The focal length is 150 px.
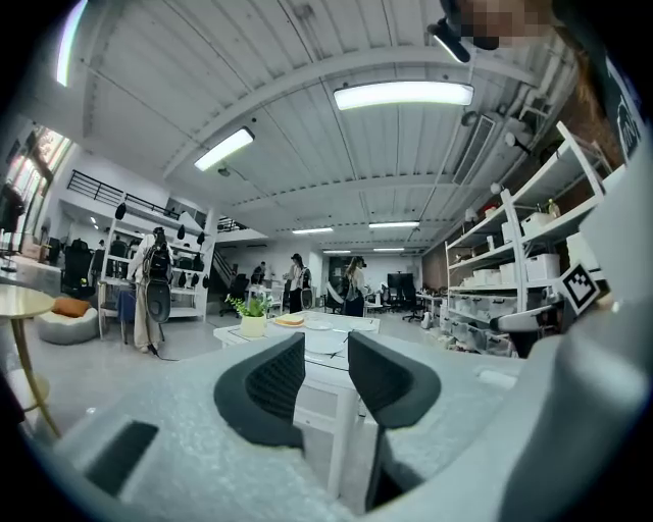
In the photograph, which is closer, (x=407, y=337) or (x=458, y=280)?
(x=407, y=337)

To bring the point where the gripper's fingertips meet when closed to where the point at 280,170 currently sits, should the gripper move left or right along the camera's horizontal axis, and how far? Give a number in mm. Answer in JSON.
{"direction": "left", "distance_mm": 826}

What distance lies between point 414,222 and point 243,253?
5346 millimetres

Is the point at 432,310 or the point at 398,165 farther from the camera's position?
the point at 432,310

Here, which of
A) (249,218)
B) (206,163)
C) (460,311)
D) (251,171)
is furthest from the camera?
(249,218)

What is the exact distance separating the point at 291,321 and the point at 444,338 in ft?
9.29

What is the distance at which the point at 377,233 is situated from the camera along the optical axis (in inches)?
195.54

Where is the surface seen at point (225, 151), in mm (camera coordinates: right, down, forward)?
(-1280, -1352, 1546)

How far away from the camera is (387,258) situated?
524.1 cm

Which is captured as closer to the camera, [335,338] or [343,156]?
[335,338]

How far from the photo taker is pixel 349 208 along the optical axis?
146.66 inches

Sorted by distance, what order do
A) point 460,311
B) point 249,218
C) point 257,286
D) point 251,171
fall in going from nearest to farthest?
point 460,311
point 251,171
point 257,286
point 249,218

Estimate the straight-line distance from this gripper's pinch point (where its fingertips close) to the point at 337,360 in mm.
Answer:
399

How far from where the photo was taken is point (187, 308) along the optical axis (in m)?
2.71

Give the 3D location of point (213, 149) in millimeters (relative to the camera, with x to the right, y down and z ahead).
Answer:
(-1439, -1380, 1479)

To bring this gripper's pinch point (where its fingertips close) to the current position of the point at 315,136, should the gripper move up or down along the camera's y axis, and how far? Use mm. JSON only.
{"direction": "up", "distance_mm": 1693}

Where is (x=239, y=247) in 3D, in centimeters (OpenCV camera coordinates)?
(-311.0, -32.5, 511.9)

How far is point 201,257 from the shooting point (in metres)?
2.98

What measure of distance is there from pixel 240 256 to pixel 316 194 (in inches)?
147.29

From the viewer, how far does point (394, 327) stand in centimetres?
352.7

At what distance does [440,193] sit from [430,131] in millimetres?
1639

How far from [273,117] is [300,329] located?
228.9cm

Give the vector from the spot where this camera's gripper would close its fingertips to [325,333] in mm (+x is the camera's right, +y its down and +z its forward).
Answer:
(-6, 304, 551)

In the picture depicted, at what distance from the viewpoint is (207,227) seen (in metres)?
3.25

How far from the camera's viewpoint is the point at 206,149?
1.73 meters

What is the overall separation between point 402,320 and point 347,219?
346.8 centimetres

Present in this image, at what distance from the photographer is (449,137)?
1406 millimetres
